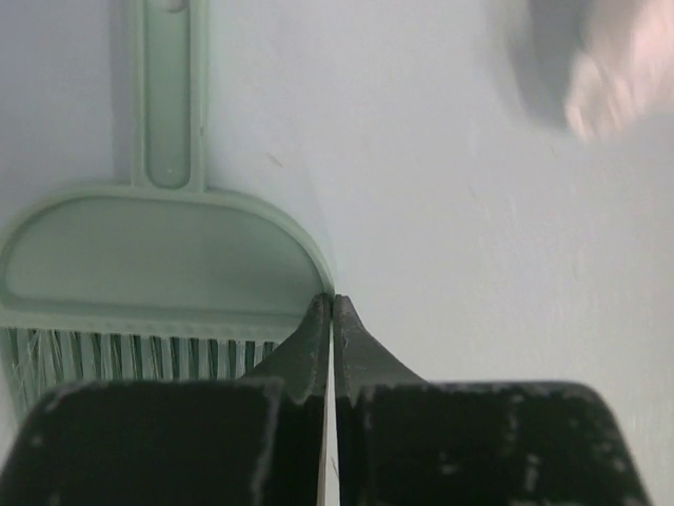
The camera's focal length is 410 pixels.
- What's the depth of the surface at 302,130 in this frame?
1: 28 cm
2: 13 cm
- 2
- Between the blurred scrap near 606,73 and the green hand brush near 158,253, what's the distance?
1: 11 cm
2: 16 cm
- 2
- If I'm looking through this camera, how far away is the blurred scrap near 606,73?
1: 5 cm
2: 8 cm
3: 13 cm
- 3
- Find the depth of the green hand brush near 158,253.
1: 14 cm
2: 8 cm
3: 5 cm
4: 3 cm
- 1
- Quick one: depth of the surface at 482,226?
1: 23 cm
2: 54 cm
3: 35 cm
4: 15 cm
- 4
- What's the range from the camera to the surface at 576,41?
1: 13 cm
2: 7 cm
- 1
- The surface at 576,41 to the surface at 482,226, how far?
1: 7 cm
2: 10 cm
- 1
